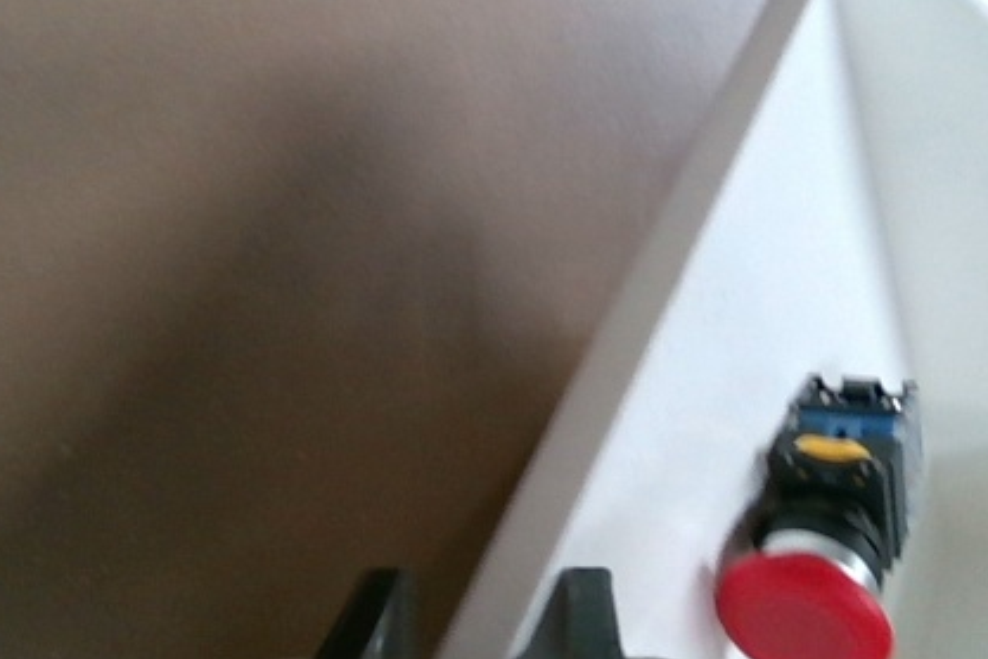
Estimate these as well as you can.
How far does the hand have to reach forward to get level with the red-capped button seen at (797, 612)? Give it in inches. approximately 1.4in
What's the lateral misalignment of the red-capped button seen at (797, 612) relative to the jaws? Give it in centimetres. 6.6cm right
